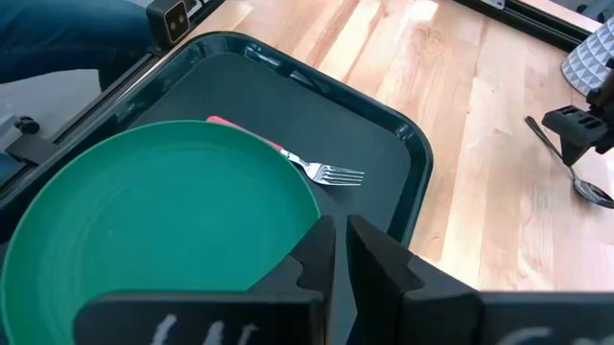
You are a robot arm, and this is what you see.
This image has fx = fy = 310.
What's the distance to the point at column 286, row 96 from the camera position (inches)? Approx. 16.1 inches
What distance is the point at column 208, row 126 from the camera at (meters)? Approx. 0.325 meters
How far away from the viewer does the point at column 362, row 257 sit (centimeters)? Approx. 8.2 centimeters
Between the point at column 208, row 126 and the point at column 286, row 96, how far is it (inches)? Approx. 4.9 inches
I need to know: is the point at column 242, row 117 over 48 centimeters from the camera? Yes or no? No
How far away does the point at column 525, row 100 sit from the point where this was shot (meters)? Approx. 0.510 meters
